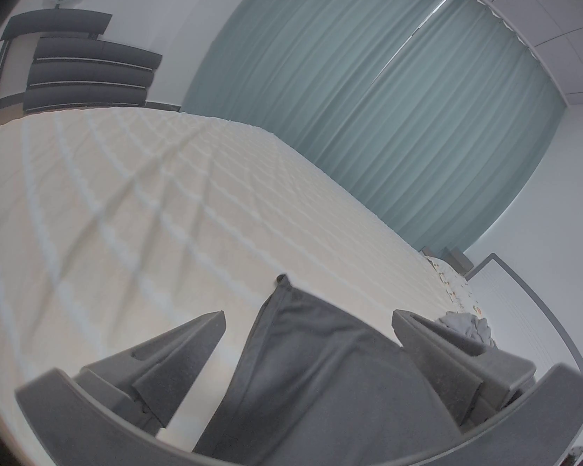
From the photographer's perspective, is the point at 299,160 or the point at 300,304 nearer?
the point at 300,304

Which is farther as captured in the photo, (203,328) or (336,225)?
(336,225)

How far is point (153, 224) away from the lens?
0.204m

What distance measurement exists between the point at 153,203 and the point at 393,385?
1.477 feet

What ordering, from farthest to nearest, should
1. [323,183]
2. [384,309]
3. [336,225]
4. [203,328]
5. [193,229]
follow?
[323,183]
[336,225]
[384,309]
[193,229]
[203,328]

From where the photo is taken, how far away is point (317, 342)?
0.213m

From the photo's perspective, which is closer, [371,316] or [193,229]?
[193,229]

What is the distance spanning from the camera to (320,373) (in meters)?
0.182

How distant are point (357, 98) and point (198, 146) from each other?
132.6 centimetres

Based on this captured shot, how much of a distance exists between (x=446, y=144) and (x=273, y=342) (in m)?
1.715

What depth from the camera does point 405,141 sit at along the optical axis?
1.162m

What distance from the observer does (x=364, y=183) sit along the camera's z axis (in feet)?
4.581

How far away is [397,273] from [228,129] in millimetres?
858

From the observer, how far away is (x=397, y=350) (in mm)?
271

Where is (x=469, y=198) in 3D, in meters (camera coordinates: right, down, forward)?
(1.528, -0.287, 1.132)

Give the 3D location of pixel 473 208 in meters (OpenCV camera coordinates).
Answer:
(1.598, -0.205, 1.147)

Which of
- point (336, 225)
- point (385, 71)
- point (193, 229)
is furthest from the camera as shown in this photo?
point (385, 71)

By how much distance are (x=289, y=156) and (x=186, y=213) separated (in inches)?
30.27

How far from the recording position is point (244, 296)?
0.716 feet

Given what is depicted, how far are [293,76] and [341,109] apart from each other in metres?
0.503

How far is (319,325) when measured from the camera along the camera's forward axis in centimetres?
23.7

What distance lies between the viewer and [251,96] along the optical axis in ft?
4.560

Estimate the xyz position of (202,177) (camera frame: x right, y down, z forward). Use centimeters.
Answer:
(-17.9, -10.9, 34.0)
